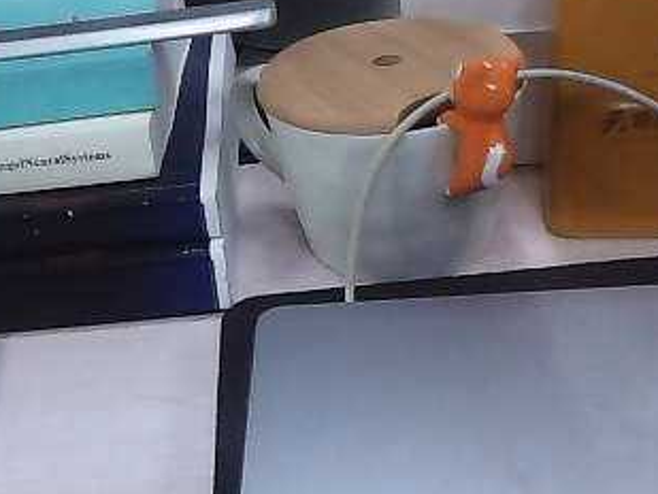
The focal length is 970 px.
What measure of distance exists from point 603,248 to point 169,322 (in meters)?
0.178

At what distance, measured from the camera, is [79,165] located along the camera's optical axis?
385 mm

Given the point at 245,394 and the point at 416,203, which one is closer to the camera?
the point at 245,394

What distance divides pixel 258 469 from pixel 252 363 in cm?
5.0

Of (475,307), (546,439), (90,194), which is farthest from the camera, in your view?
(90,194)

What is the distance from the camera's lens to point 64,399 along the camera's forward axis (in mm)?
346

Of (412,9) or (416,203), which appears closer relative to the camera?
(416,203)

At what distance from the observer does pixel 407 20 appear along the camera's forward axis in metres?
0.423

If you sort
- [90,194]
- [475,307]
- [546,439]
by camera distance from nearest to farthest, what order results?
[546,439]
[475,307]
[90,194]

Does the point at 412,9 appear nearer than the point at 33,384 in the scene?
No

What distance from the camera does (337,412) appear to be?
0.292m

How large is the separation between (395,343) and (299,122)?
95 mm

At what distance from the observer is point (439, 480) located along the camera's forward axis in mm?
267

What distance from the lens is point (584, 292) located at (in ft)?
1.093

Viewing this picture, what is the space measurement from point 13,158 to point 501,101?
19.2cm

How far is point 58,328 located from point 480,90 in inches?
7.41

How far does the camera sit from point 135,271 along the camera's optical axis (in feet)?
1.237

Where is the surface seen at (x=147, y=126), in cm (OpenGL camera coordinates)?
(-7.2, 4.8, -38.2)

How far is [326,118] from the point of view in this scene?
0.355 metres

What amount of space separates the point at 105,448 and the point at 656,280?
20.2cm

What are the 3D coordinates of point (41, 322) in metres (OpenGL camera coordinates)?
(-0.116, -0.031, -0.382)

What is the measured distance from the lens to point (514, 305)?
33.0 cm

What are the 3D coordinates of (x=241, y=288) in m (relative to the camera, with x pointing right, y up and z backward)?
(-0.036, -0.017, -0.402)
